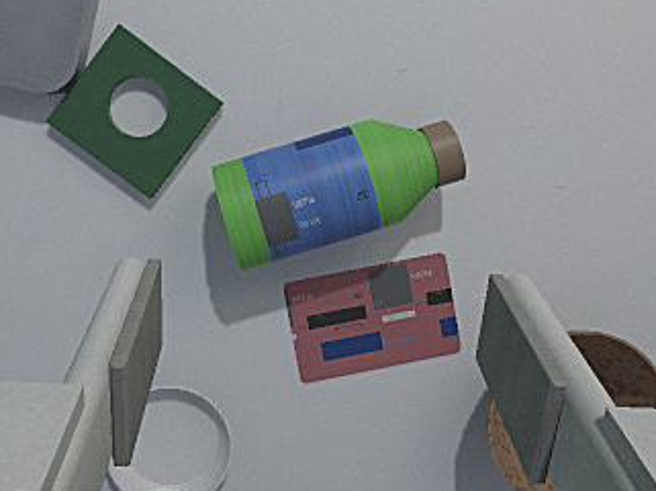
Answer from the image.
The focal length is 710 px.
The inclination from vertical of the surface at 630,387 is 24 degrees.
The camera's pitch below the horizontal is 78 degrees.
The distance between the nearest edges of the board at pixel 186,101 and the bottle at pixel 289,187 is 18 millimeters.
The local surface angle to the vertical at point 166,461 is 90 degrees.
